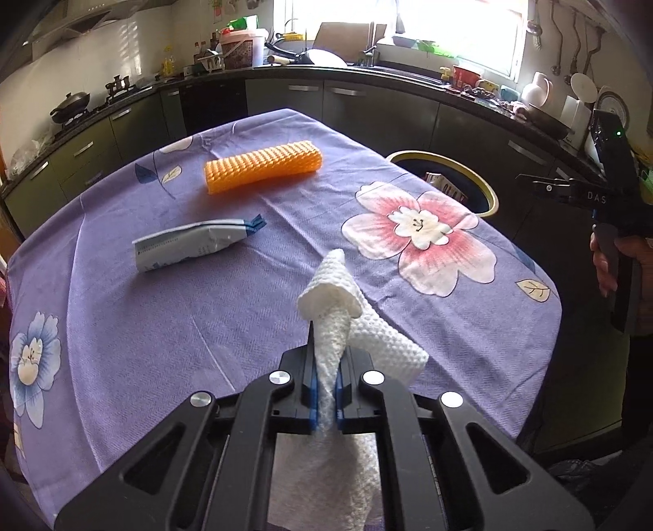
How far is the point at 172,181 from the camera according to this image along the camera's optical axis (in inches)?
11.33

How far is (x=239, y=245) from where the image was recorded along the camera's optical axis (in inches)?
8.25

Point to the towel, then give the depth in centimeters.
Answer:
(332, 323), 10.1 centimeters

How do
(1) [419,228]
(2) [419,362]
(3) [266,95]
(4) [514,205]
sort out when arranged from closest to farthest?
(2) [419,362] < (1) [419,228] < (4) [514,205] < (3) [266,95]

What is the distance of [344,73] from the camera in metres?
0.643

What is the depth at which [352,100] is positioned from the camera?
70.6 centimetres

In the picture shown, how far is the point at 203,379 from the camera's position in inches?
5.30

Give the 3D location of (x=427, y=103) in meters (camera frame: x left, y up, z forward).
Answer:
(-0.308, 0.493, 0.592)

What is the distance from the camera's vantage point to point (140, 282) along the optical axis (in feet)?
0.588

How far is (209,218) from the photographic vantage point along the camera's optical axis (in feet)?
0.768

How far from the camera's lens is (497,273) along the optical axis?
0.201m

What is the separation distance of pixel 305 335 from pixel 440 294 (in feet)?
0.360

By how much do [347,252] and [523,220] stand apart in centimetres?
80.1

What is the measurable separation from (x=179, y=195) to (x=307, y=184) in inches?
6.33

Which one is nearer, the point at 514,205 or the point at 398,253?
the point at 398,253

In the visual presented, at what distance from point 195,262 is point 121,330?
9.1 centimetres

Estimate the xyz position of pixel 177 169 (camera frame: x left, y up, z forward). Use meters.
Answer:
(0.223, 0.149, 0.313)

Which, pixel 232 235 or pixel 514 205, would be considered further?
pixel 514 205

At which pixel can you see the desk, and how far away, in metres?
(123, 327), 0.150 metres
